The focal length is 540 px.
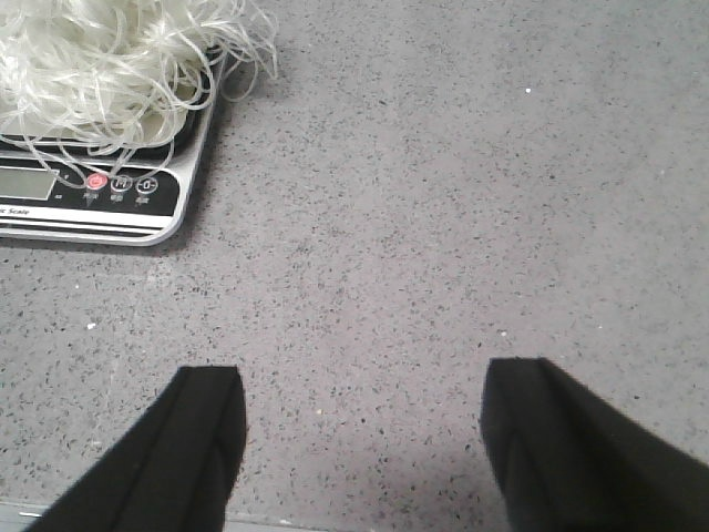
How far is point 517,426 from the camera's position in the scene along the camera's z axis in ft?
0.29

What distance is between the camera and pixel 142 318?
0.30 meters

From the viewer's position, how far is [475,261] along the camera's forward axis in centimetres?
32.3

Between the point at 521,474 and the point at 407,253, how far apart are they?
0.789 feet

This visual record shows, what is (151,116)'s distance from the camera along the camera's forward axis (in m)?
0.33

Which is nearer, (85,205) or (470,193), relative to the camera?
(85,205)

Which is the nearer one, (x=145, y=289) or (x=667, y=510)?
(x=667, y=510)

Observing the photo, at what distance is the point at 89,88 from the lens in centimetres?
30.2

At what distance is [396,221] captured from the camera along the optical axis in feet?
1.11

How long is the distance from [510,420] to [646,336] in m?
0.25

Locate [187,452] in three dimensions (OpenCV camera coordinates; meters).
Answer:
(-0.027, 0.033, 0.091)

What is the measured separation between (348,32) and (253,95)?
10.1cm

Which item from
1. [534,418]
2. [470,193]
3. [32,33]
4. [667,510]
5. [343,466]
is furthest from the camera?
[470,193]

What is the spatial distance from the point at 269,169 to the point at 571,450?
29.8 centimetres

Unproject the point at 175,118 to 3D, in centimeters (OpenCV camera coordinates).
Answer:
(-10.4, -8.0, 32.5)

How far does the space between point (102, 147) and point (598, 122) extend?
1.080 feet

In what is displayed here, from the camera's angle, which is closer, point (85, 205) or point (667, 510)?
point (667, 510)

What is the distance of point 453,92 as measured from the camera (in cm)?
40.1

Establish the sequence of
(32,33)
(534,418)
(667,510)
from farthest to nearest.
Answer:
1. (32,33)
2. (534,418)
3. (667,510)

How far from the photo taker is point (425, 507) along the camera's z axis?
252 millimetres

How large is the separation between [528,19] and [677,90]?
0.13 m

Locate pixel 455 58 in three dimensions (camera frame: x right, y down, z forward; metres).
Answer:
(0.081, -0.150, 0.422)

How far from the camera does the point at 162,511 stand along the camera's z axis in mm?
76
